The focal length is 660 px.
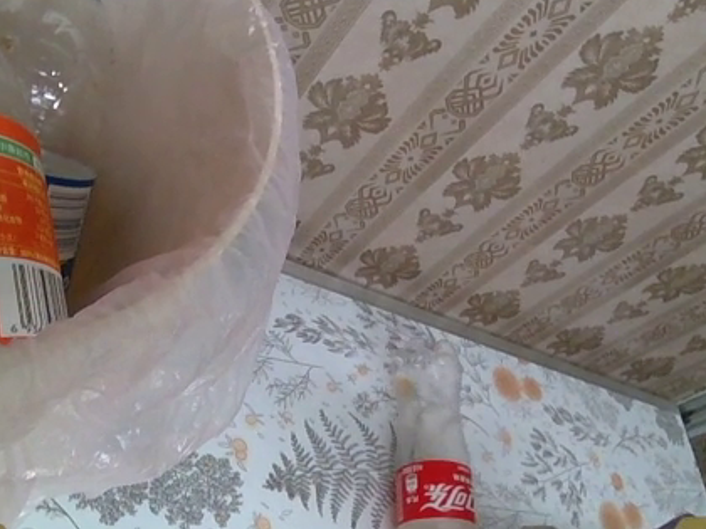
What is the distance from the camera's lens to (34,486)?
0.459 ft

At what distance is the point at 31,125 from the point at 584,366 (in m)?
0.77

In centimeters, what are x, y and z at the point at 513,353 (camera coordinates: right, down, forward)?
(18.0, 10.1, 73.9)

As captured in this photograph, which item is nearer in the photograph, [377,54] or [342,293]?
[377,54]

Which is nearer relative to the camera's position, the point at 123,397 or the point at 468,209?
the point at 123,397

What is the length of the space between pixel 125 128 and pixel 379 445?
0.36 m

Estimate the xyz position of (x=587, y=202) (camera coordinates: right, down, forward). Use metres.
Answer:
(0.209, -0.055, 0.596)

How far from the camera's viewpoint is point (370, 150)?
0.54 m

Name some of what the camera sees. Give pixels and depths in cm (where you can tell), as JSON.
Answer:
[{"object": "red-labelled clear bottle", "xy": [434, 487]}, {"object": "round cream plastic bin", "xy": [273, 93], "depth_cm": 21.6}]

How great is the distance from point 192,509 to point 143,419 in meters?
0.31

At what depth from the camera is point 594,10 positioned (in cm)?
45.0

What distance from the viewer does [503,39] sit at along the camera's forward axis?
46.4cm

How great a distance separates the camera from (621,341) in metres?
0.80

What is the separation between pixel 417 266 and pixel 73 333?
0.54 metres

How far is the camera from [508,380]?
2.315 feet

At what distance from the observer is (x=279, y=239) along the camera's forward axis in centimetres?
19.0

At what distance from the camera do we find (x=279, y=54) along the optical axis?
0.23m

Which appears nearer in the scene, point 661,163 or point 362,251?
point 661,163
